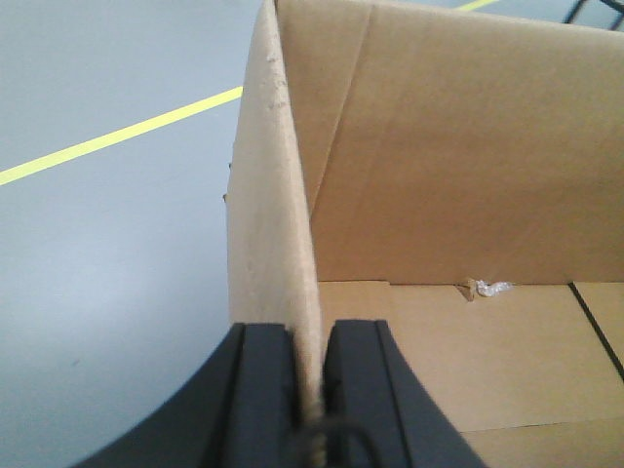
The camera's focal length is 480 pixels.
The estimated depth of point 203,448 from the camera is 67mm.
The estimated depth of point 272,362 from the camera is 94mm.
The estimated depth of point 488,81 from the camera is 263mm.
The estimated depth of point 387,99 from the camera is 264mm.
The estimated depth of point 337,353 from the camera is 95mm.
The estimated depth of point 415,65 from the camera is 250mm.
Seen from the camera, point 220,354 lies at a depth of 94mm.
